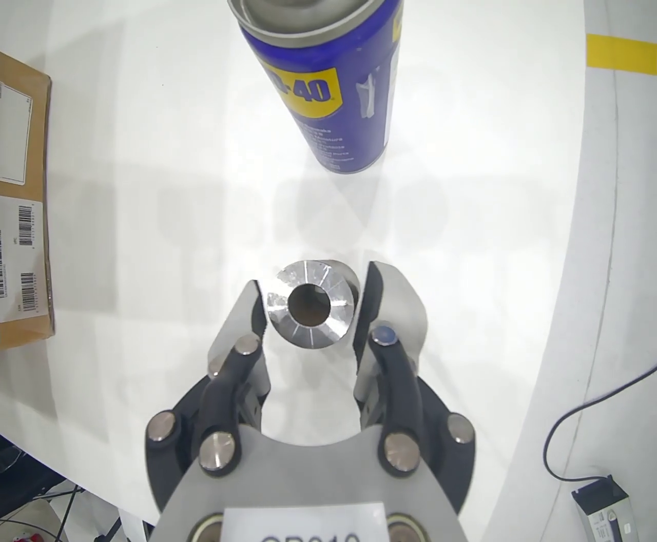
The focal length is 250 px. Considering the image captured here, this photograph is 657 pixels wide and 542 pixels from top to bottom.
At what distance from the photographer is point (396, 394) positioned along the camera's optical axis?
0.068 metres

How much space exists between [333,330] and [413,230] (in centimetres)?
7.6

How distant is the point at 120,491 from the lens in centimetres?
21.2

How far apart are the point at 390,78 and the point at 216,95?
5.18 inches

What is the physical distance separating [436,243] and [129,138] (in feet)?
0.737

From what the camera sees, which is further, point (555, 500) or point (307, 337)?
point (555, 500)

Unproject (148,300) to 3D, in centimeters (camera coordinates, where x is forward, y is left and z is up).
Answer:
(18.2, 13.0, -2.2)

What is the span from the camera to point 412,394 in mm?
68

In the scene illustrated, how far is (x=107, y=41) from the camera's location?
17.2 cm

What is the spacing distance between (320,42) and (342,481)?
9.8 cm

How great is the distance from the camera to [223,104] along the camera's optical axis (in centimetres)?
15.5

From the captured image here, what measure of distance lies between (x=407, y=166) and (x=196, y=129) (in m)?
0.139

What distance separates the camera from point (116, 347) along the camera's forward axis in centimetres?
19.4

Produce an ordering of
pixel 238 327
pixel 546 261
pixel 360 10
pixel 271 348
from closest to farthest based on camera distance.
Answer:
pixel 360 10, pixel 238 327, pixel 546 261, pixel 271 348

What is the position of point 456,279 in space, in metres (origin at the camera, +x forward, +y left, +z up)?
(0.134, -0.073, -0.005)

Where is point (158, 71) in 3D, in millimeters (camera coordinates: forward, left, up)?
(164, 117, 142)

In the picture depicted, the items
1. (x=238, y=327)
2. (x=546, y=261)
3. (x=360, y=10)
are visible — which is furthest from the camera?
(x=546, y=261)

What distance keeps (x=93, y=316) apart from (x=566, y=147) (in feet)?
1.118

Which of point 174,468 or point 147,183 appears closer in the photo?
point 174,468

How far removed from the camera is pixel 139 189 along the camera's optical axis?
17.5 cm

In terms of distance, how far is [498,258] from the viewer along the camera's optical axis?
0.128 m

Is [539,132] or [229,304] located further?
[229,304]

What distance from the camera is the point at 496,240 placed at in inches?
5.03
